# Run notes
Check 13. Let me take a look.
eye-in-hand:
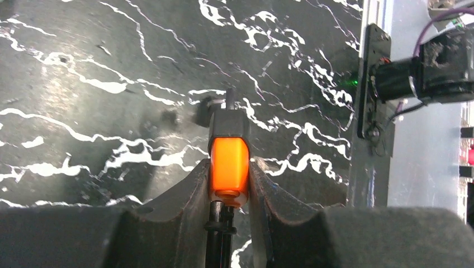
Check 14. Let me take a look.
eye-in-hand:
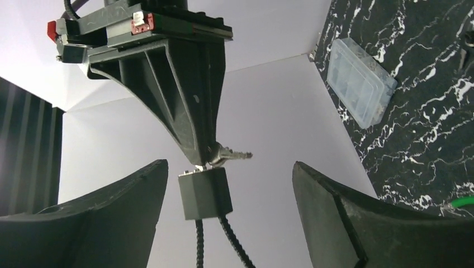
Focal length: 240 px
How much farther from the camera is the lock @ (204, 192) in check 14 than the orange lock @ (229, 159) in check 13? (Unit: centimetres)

4.2 centimeters

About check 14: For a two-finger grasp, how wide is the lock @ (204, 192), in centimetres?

3.3 centimeters

